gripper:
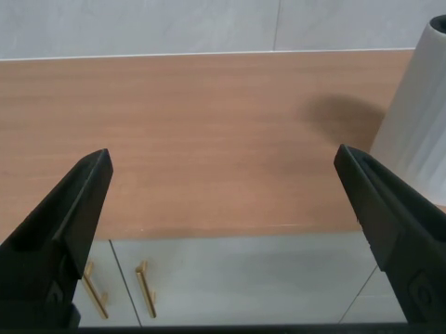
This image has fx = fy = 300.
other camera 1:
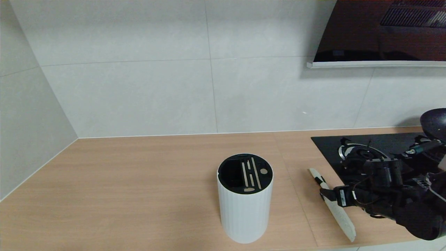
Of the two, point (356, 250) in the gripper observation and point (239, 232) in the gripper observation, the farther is point (356, 250) in the gripper observation.
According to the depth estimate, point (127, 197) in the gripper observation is 39.7 cm from the camera.
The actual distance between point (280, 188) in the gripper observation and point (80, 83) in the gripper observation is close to 52.8 cm.
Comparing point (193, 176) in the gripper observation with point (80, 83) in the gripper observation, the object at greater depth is point (80, 83) in the gripper observation.
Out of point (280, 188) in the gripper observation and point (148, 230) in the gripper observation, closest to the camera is point (148, 230) in the gripper observation.
